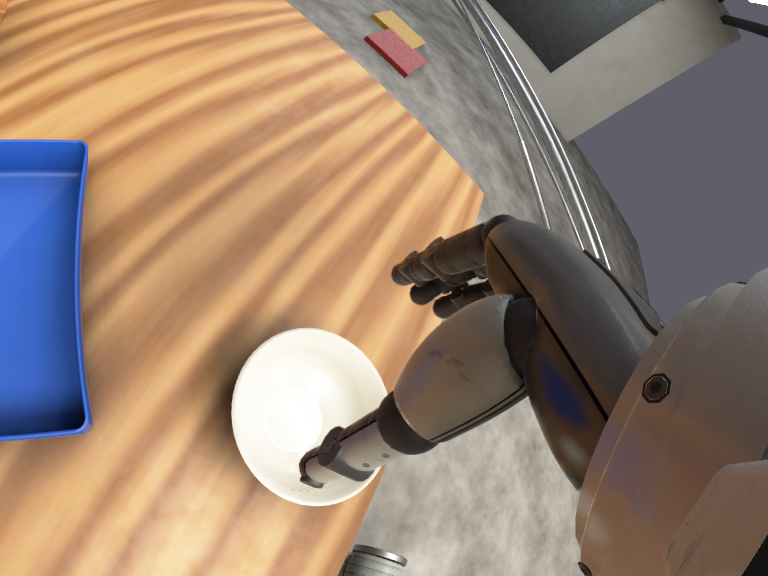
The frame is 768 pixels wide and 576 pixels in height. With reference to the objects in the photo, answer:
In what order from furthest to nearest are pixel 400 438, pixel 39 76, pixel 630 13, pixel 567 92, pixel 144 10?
1. pixel 567 92
2. pixel 630 13
3. pixel 144 10
4. pixel 39 76
5. pixel 400 438

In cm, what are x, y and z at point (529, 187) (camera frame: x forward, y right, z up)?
(300.2, 123.4, 85.2)

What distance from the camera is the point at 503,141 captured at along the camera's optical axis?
3040 millimetres

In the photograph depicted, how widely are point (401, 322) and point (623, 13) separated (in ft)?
18.149

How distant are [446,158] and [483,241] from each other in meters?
0.576

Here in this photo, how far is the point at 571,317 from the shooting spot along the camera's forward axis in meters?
0.063

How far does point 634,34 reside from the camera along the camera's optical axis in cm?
346.6

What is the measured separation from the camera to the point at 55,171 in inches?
9.09

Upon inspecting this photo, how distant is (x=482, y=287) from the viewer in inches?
6.51

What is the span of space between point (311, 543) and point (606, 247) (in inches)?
190.59

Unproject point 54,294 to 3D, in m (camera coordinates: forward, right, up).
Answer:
(0.212, -0.248, -0.005)

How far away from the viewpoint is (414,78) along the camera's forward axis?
2.431 meters

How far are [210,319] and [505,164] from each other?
9.704ft

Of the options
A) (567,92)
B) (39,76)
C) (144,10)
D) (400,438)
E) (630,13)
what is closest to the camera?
(400,438)

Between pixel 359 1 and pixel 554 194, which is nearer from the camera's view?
pixel 359 1

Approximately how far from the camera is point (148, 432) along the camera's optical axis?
231 millimetres

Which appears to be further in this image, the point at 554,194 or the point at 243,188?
the point at 554,194

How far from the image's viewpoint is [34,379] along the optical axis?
0.603ft

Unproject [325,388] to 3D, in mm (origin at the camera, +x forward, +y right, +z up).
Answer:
(327, -52, -89)

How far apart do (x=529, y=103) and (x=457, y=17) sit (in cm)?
257.4

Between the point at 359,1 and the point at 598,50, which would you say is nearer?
the point at 359,1

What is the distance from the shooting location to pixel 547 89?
4552 millimetres

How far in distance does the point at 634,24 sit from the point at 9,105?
19.063 feet
